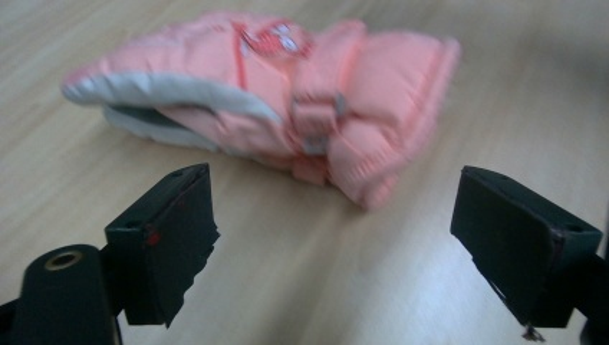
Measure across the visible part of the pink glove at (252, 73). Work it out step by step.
True size ≈ 15.7 cm
Opposite edges: (140, 38), (431, 131)
Size in the image = √((431 − 140)² + (131 − 38)²) = 305 px
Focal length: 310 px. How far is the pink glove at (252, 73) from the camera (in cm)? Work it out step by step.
Depth = focal length × true size / size in the image = 310 × 15.7 / 305 = 16.0 cm
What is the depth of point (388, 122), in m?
0.140
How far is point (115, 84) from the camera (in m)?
0.157
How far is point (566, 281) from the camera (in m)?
0.064
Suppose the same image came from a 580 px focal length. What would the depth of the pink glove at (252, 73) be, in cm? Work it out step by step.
Depth = focal length × true size / size in the image = 580 × 15.7 / 305 = 29.9 cm
